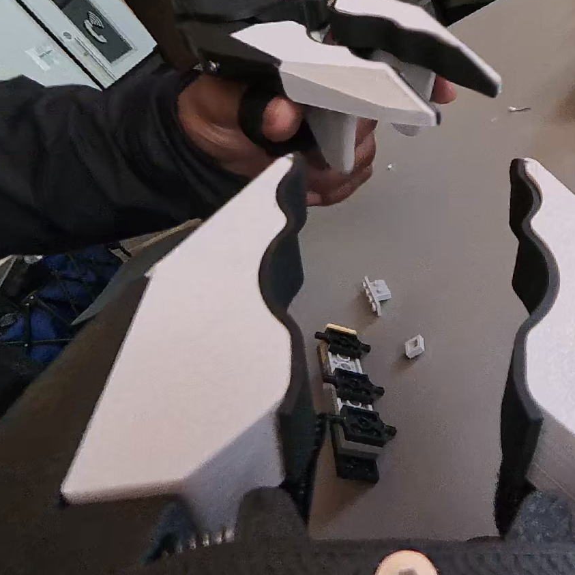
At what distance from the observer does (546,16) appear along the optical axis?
1.387 ft

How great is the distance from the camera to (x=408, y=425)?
22.3 centimetres

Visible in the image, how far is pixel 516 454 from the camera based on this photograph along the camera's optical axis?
7.4cm

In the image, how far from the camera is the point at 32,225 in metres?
0.381

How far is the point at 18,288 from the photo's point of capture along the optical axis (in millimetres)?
2589

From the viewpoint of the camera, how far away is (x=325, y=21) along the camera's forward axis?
0.252 m

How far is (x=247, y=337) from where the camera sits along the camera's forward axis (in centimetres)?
8.6

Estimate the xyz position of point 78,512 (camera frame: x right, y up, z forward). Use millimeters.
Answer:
(-21, -23, 70)

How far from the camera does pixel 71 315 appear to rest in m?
2.576

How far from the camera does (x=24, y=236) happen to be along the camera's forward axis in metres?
0.389
